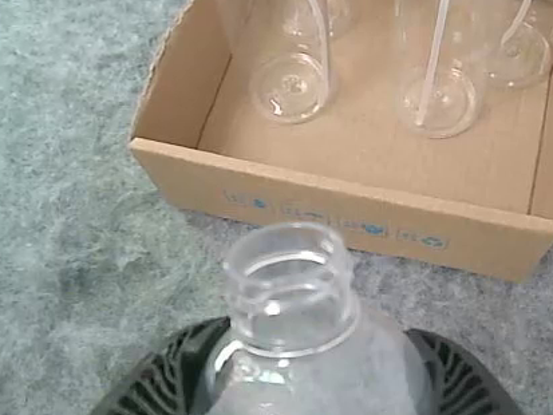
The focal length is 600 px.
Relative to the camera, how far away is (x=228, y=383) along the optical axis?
0.114 meters

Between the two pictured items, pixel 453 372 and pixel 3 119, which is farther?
pixel 3 119

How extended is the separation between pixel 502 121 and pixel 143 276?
177 millimetres

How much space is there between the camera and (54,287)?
0.274 m

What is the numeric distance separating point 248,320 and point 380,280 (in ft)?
0.484

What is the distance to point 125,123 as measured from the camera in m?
0.308

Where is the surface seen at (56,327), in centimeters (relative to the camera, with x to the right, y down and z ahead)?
(-9.3, 5.1, 26.5)

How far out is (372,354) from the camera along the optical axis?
111 mm

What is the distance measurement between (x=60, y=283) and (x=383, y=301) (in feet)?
0.463

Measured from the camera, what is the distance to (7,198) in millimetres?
298

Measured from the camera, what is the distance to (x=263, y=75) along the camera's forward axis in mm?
303

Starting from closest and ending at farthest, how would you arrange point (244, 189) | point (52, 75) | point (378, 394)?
1. point (378, 394)
2. point (244, 189)
3. point (52, 75)

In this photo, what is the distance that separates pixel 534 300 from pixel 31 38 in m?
0.287

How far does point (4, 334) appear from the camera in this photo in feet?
0.878

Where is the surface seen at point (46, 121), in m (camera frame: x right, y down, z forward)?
(-0.113, -0.042, 0.316)

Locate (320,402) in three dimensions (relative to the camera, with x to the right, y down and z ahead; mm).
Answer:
(8, 35, 107)

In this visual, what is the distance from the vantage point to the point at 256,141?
290mm

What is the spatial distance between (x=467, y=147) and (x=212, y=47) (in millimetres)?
127

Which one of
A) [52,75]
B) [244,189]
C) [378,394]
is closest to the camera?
[378,394]

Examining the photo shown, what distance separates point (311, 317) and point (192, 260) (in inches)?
6.44

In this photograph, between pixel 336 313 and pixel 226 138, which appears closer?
pixel 336 313

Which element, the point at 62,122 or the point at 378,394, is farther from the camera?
the point at 62,122

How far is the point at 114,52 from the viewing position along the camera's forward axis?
0.329 metres
